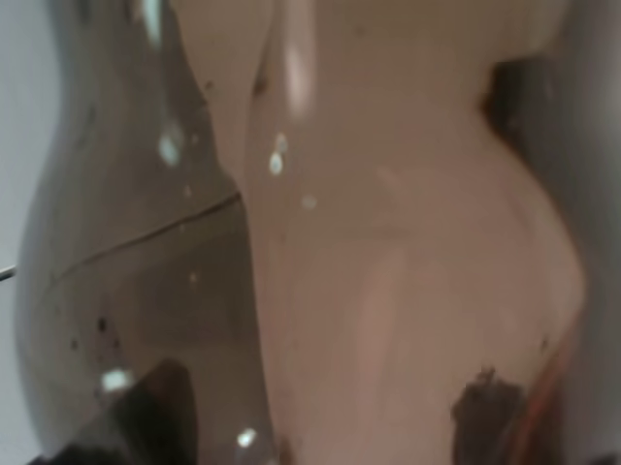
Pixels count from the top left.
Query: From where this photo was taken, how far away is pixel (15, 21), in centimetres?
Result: 41.6
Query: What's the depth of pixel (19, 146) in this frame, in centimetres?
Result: 42.6
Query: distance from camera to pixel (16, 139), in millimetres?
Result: 425
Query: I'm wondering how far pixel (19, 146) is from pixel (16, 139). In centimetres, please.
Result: 0.5
